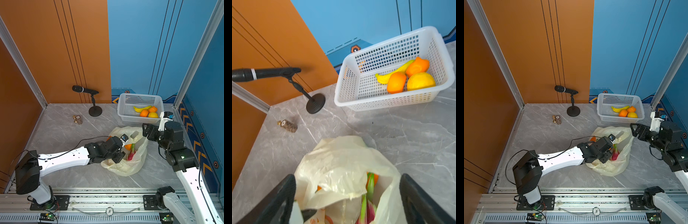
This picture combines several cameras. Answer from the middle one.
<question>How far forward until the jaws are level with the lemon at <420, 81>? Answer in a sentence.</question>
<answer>Along the gripper's pointing direction, the lemon at <420, 81> lies ahead of the fingertips by 29.5 cm.</answer>
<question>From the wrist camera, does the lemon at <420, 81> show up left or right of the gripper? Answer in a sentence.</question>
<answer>The side of the gripper that the lemon at <420, 81> is on is the right.</answer>
